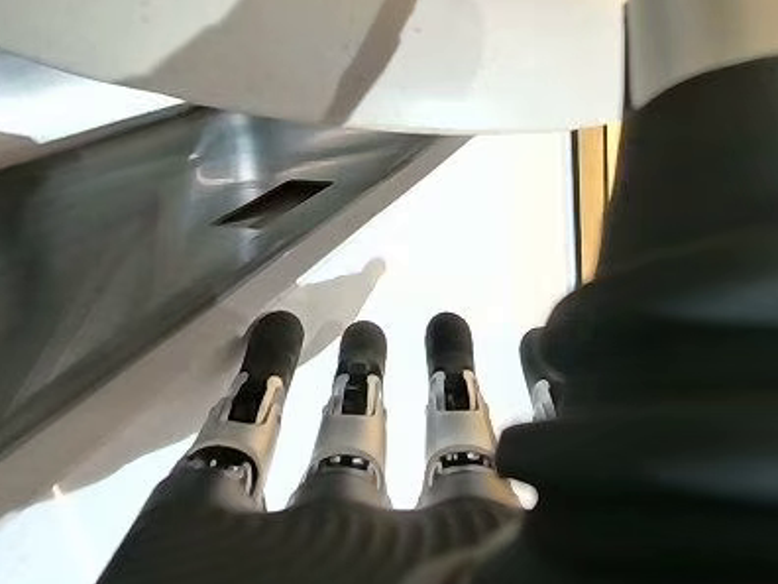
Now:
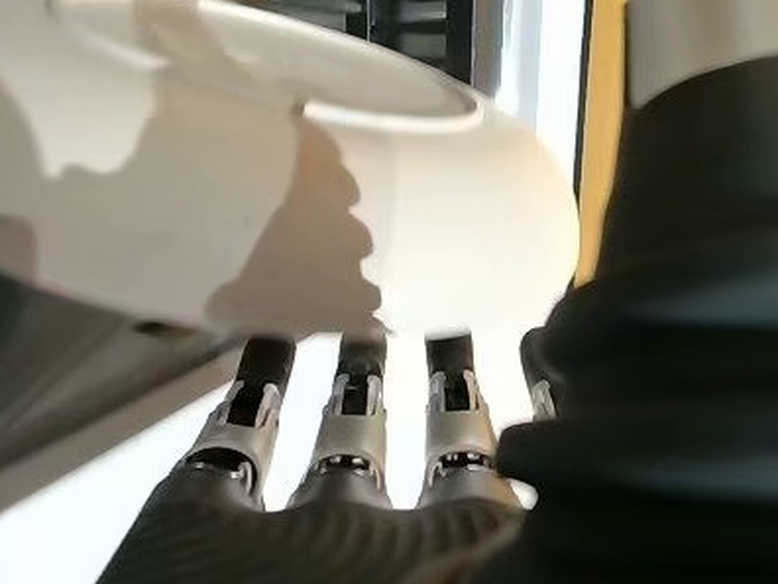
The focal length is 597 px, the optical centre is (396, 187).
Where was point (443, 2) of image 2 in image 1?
out of view
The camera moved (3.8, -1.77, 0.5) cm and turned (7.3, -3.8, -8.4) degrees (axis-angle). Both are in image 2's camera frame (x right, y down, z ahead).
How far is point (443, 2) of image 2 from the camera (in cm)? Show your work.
Match in image 1: out of view, so can't triangulate
Estimated depth ~ 33.5 cm
